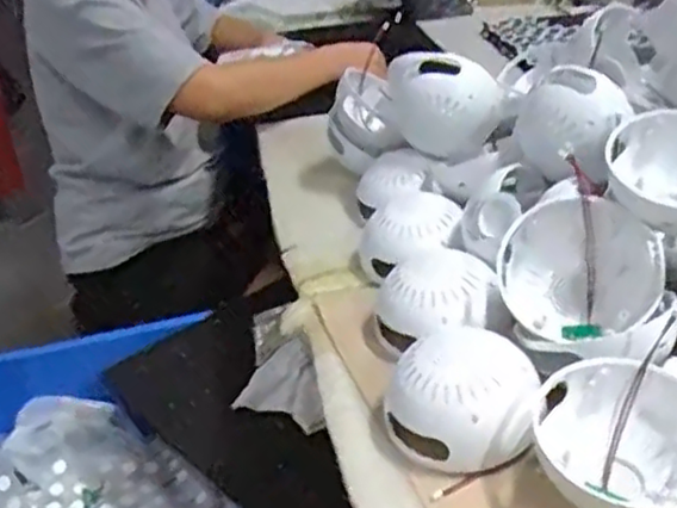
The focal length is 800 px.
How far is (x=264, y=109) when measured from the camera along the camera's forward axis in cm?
102.4

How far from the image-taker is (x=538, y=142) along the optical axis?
70.3cm

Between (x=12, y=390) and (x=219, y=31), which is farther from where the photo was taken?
(x=219, y=31)

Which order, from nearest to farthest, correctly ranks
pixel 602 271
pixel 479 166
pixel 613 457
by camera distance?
pixel 613 457
pixel 602 271
pixel 479 166

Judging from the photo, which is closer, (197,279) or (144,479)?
(144,479)

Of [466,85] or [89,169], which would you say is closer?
[466,85]

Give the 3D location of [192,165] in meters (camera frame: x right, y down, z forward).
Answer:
(-0.221, -0.134, 1.200)

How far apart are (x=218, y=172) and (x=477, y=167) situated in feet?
1.740

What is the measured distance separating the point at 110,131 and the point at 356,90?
1.186 feet

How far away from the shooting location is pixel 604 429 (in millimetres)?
536

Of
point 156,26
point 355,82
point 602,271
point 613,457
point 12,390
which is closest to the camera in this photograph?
point 613,457

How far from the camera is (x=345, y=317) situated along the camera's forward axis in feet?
2.311

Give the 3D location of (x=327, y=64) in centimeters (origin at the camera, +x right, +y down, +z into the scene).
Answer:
(-1.4, -23.9, 100.6)

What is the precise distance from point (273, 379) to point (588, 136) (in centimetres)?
45.0

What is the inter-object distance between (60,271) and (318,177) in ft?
1.506

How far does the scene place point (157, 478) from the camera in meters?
1.055

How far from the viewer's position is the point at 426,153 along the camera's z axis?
0.812 metres

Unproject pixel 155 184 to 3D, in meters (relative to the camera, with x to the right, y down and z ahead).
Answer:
(-0.269, -0.102, 1.166)

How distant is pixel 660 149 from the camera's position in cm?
62.7

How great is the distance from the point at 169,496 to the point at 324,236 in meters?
0.435

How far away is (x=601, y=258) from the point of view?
608 mm

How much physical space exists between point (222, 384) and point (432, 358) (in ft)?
1.999

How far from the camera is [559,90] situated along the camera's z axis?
68.2 centimetres
